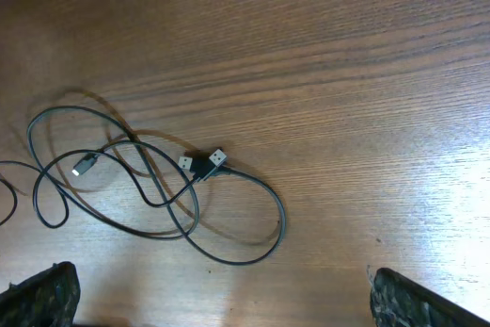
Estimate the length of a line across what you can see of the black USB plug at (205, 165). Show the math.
Physical size ≈ 3.5 cm
Edge pixels: (187, 169), (224, 162)
Size in the image = √((224 − 187)² + (169 − 162)²) = 38 px
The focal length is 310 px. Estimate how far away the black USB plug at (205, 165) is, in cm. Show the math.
Distance = focal length × physical size ÷ size in the image = 310 × 3.5 ÷ 38 = 28.6 cm
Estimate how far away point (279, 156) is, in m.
0.262
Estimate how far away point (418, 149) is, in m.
0.228
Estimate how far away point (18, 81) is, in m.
0.301
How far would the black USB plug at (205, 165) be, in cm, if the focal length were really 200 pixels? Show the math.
Distance = focal length × physical size ÷ size in the image = 200 × 3.5 ÷ 38 = 18.4 cm
